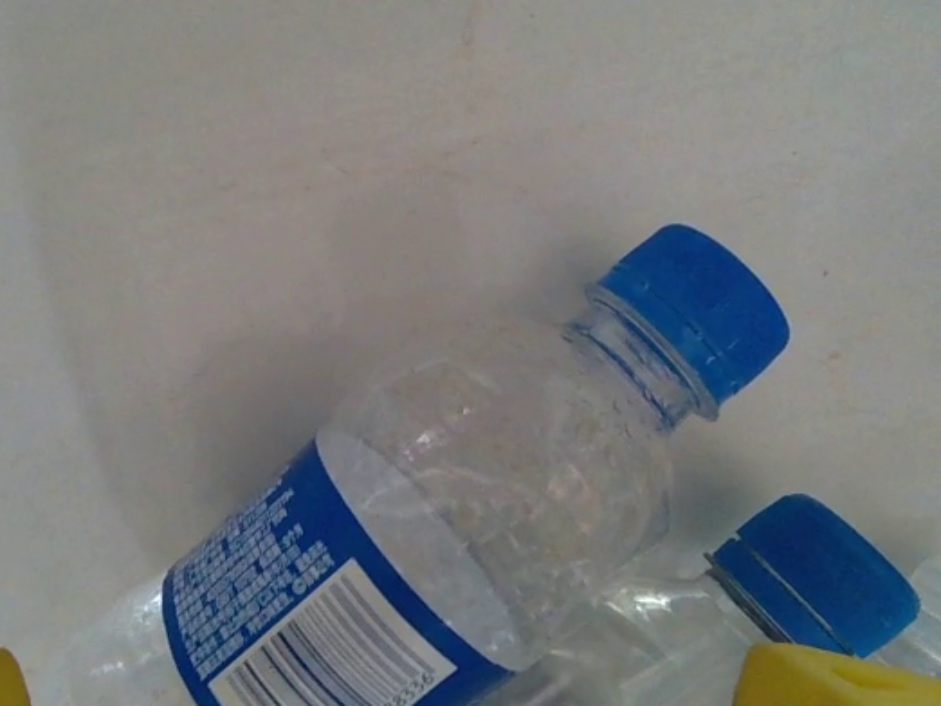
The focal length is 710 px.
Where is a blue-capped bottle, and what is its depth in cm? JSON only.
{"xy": [487, 479], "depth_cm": 10.7}
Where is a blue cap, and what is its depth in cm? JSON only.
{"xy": [817, 584], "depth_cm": 12.3}
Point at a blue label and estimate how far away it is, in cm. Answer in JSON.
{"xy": [319, 665], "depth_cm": 10.9}
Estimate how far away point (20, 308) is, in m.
0.16
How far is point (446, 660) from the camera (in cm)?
10.8
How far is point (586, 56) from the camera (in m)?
0.14
